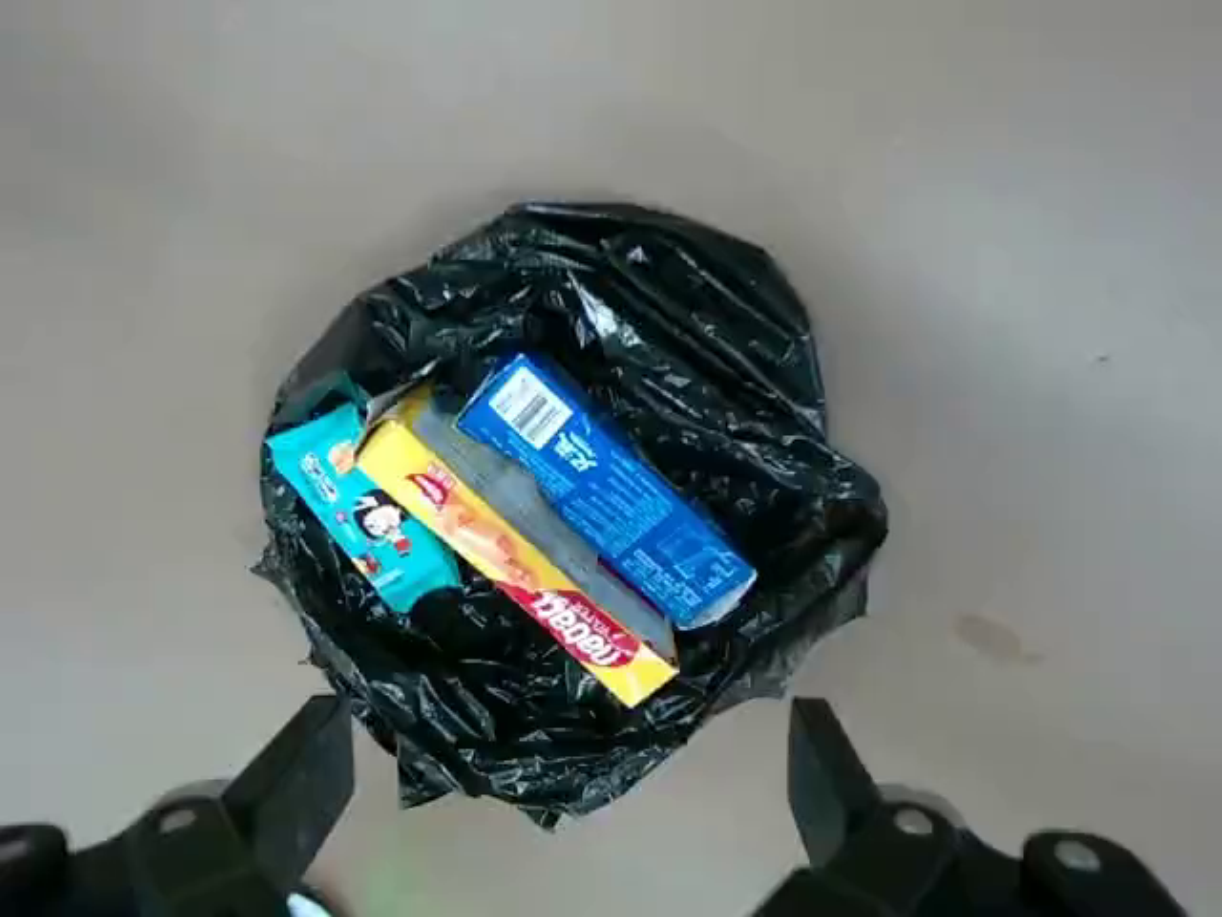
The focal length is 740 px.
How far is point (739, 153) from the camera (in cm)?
37.1
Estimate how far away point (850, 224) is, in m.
0.385
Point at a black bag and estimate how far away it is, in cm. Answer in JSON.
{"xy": [673, 319], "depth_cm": 37.0}
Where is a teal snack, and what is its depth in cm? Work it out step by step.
Position in the image: (392, 549)
Opposite edges: (307, 425), (421, 597)
Size in pixels = √((421 - 307)² + (597 - 425)²) = 206 px
True size ≈ 12.6 cm
Depth = focal length · true size / size in pixels = 740 · 12.6 / 206 = 45.3 cm
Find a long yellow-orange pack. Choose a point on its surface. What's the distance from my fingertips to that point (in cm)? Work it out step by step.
Where the fingertips would meet: at (575, 709), depth ≈ 15.6 cm
Long yellow-orange pack: at (392, 457), depth ≈ 34.4 cm
Ahead = object depth - fingertip depth = 34.4 - 15.6 = 18.8 cm
Right of the fingertips ≈ -9.5 cm
Down from the fingertips ≈ -5.6 cm
Total distance = √(ahead² + right² + down²) = √(18.8² + (-9.5)² + (-5.6)²) = 21.8 cm
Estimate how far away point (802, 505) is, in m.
0.436
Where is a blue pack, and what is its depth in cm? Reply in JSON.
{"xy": [524, 411], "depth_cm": 36.5}
